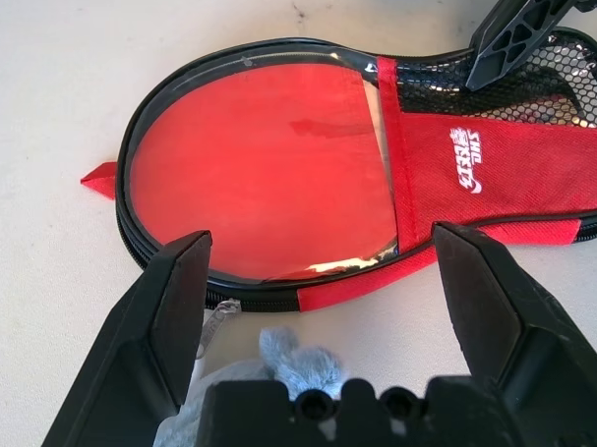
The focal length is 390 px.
[request] If I'm looking through this camera, how far away is the point at (576, 386)?
A) 6.6 centimetres
B) 27.2 centimetres
C) 13.4 centimetres
D) 55.0 centimetres
[reply] A
[request] the point at (571, 279) or the point at (144, 88) nearer to camera
A) the point at (571, 279)
B) the point at (144, 88)
[reply] A
[request] Give me the depth of the point at (319, 284).
A) 46.6 centimetres
B) 19.0 centimetres
C) 12.1 centimetres
D) 29.8 centimetres
[reply] B
